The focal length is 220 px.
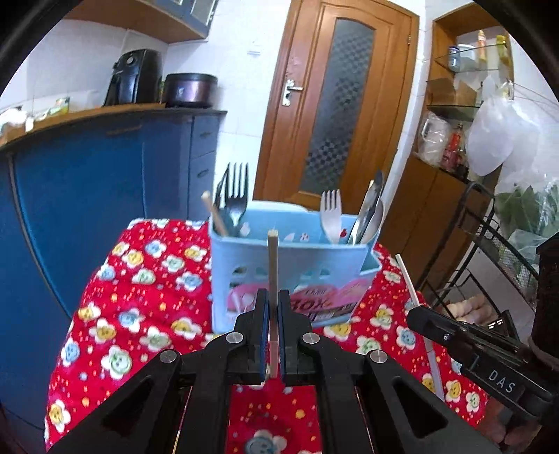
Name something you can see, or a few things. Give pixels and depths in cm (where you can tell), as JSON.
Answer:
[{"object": "light-blue perforated plastic utensil caddy", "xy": [294, 269], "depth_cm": 18.9}, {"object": "red flower-print cloth", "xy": [139, 297], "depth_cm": 24.7}, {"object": "pale square-section wooden chopstick", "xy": [273, 265]}, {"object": "white plastic fork", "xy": [332, 213], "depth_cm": 23.9}]

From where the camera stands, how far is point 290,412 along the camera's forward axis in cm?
16.3

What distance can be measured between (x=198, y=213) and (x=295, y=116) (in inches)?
33.73

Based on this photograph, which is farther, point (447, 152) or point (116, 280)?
point (447, 152)

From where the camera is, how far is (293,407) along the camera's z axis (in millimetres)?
168

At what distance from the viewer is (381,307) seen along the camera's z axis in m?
0.32

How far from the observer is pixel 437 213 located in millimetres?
787

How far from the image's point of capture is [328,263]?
0.636ft

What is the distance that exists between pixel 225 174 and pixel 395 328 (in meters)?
0.30

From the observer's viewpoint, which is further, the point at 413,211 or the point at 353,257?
the point at 413,211

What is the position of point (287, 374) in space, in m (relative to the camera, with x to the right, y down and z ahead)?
(0.004, 0.046, 0.063)

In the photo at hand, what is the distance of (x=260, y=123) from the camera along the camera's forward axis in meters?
1.22

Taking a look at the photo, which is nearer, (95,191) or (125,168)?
(95,191)

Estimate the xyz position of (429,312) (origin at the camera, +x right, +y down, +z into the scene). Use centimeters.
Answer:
(11.5, 5.5, 12.5)

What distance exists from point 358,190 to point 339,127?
449 millimetres

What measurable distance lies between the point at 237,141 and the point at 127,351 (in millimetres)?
1354

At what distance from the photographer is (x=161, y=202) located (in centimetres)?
80.9

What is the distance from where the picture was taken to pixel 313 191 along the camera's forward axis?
142.8 centimetres
